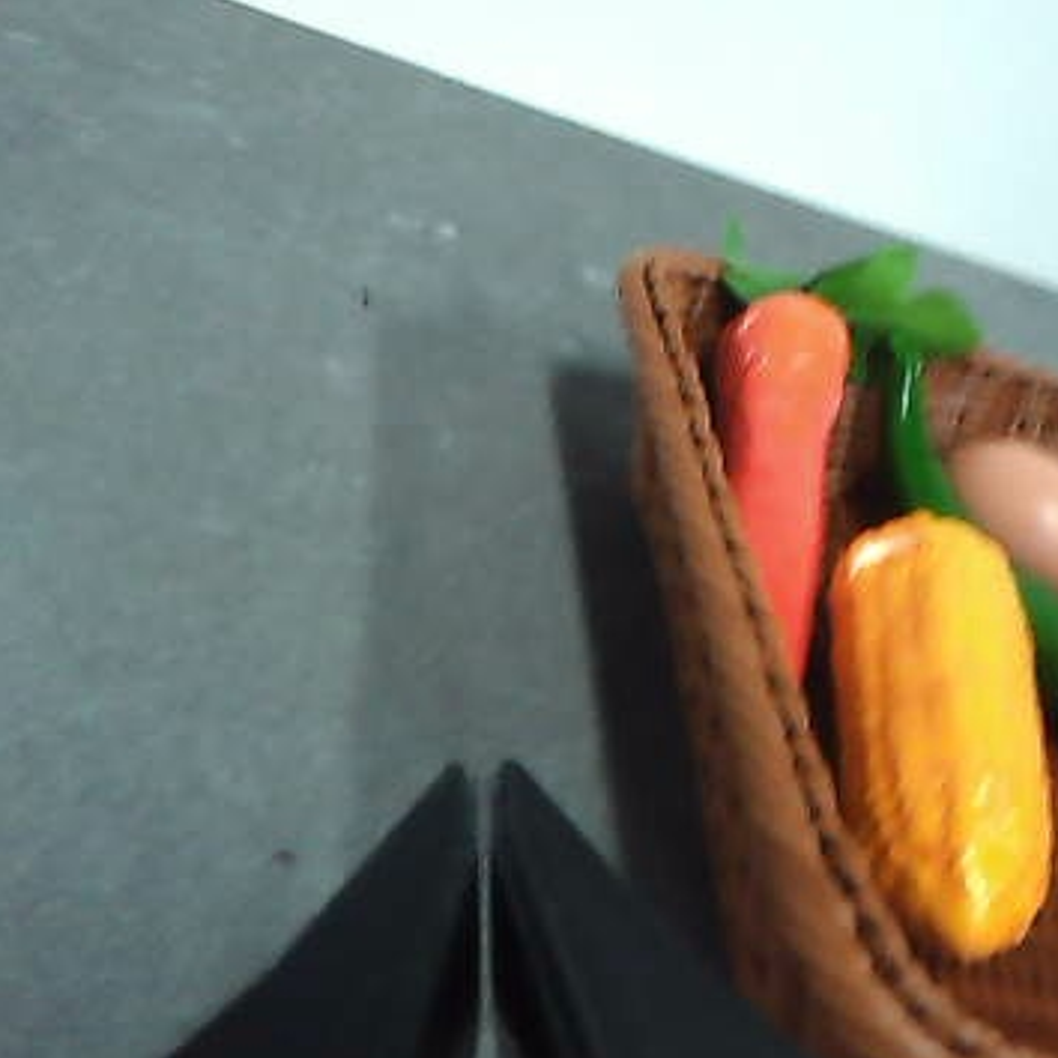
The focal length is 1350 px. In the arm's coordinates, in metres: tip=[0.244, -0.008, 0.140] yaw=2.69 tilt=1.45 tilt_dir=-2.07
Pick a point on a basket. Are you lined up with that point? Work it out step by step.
Basket: pixel (733, 745)
Spot straight below the gripper: below the picture
Error right in the picture ≈ 0.069 m
Error up in the picture ≈ 0.103 m
Picture right, in the arm's axes = (cos(yaw), sin(yaw)) = (cos(2.69), sin(2.69)) = (-0.900, 0.436)
Picture up, in the arm's axes = (-sin(yaw), cos(yaw)) = (-0.436, -0.900)
Move = error right × picture right + error up × picture up = 0.069 × (-0.900, 0.436) + 0.103 × (-0.436, -0.900) = (-0.107, -0.063) m
Goal = tip + move = (0.244, -0.008) + (-0.107, -0.063) = (0.137, -0.071) m
Distance to move = √((-0.107)² + (-0.063)²) = 0.124 m
Lined up (within 0.02 m)? 0.124 ≥ 0.02, so no
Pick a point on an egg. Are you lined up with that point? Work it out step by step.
Egg: pixel (1032, 512)
Spot straight below the gripper: below the picture
Error right in the picture ≈ 0.199 m
Error up in the picture ≈ 0.268 m
Picture right, in the arm's axes = (cos(yaw), sin(yaw)) = (cos(2.69), sin(2.69)) = (-0.900, 0.436)
Picture up, in the arm's axes = (-sin(yaw), cos(yaw)) = (-0.436, -0.900)
Move = error right × picture right + error up × picture up = 0.199 × (-0.900, 0.436) + 0.268 × (-0.436, -0.900) = (-0.296, -0.154) m
Goal = tip + move = (0.244, -0.008) + (-0.296, -0.154) = (-0.052, -0.162) m
Distance to move = √((-0.296)² + (-0.154)²) = 0.334 m
Lined up (within 0.02 m)? 0.334 ≥ 0.02, so no
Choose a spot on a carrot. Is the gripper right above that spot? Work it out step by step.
Carrot: pixel (784, 458)
Spot straight below the gripper: below the picture
Error right in the picture ≈ 0.106 m
Error up in the picture ≈ 0.234 m
Picture right, in the arm's axes = (cos(yaw), sin(yaw)) = (cos(2.69), sin(2.69)) = (-0.900, 0.436)
Picture up, in the arm's axes = (-sin(yaw), cos(yaw)) = (-0.436, -0.900)
Move = error right × picture right + error up × picture up = 0.106 × (-0.900, 0.436) + 0.234 × (-0.436, -0.900) = (-0.197, -0.164) m
Goal = tip + move = (0.244, -0.008) + (-0.197, -0.164) = (0.047, -0.172) m
Distance to move = √((-0.197)² + (-0.164)²) = 0.256 m
Lined up (within 0.02 m)? 0.256 ≥ 0.02, so no
